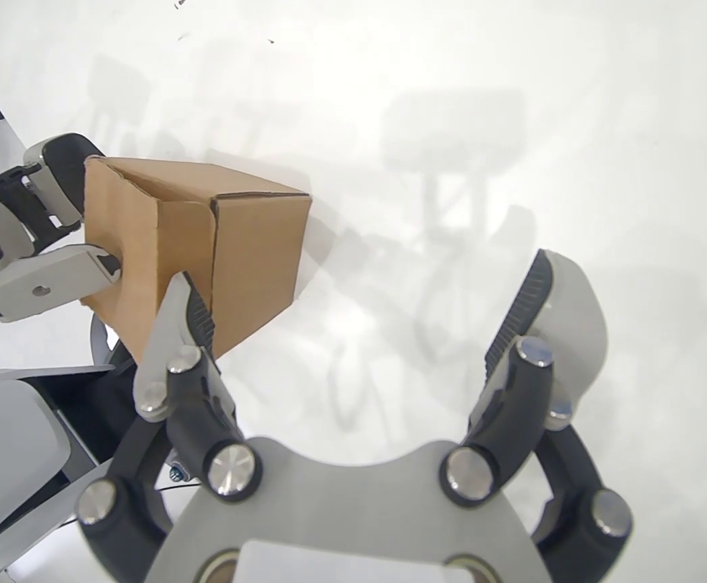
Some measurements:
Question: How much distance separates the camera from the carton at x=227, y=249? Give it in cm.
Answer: Maybe 13.1 cm.

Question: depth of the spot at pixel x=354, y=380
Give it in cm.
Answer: About 21.8 cm.

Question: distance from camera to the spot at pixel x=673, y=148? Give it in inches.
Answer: Depth: 5.0 in.

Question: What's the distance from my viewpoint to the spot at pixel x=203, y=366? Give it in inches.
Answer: Roughly 3.3 in.

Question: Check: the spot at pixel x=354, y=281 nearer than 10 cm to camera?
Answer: no

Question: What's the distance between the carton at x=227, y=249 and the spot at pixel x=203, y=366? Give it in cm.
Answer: Roughly 6.1 cm in a straight line.

